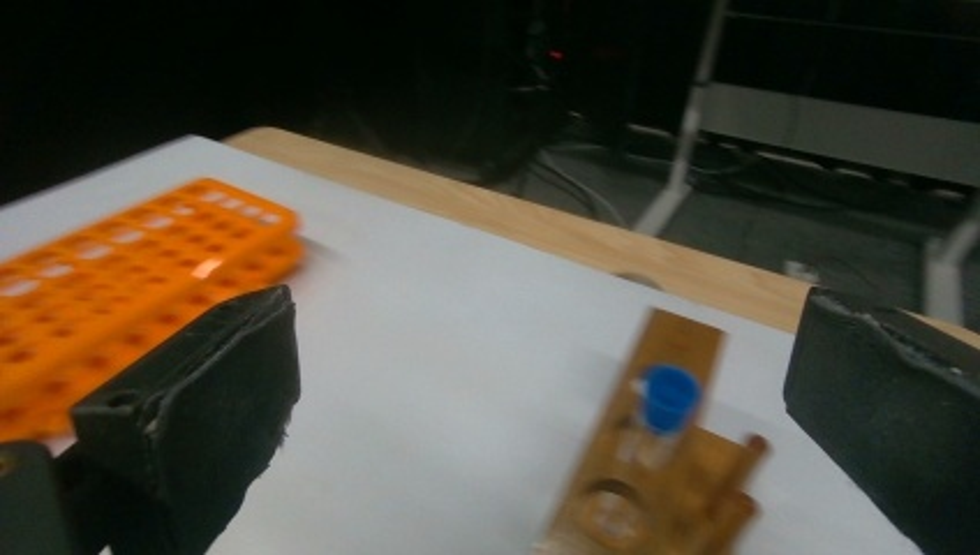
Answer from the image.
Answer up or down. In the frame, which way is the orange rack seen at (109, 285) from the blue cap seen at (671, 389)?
up
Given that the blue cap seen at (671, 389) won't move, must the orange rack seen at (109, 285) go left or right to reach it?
right
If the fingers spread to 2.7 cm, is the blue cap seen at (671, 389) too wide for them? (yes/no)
no
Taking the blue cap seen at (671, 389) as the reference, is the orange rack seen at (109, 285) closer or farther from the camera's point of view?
farther
